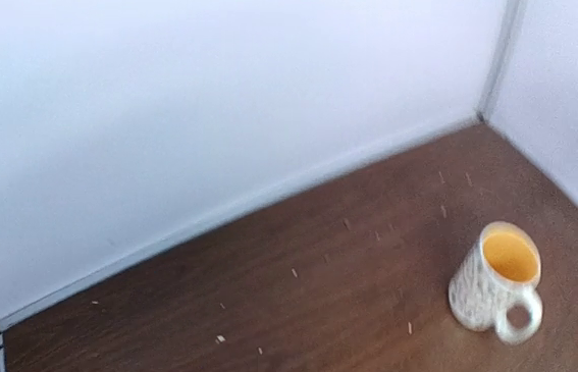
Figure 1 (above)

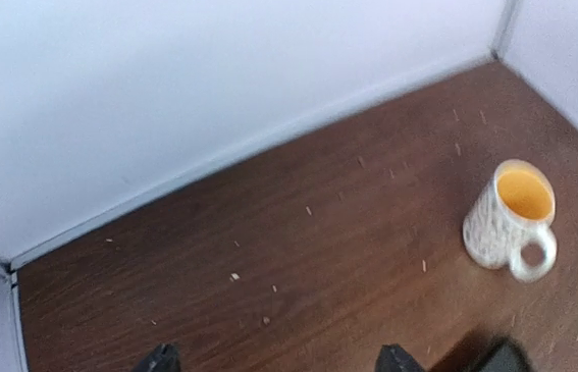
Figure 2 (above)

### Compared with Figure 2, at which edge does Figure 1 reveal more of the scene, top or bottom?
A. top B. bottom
A

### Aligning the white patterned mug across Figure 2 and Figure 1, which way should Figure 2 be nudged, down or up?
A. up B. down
B

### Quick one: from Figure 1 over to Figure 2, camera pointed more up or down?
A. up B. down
B

